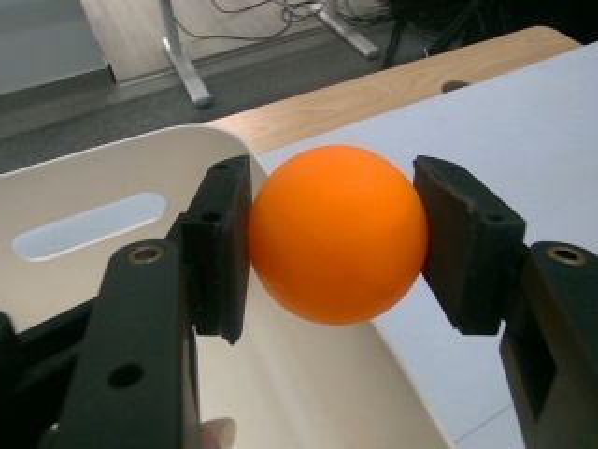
Camera-to-orange ball @ (x=337, y=232) range (millimeters)?
=> 88
Camera-to-pixel (x=501, y=57) range (millimeters)?
=> 587
Camera-to-pixel (x=447, y=98) range (millimeters)?
=> 482
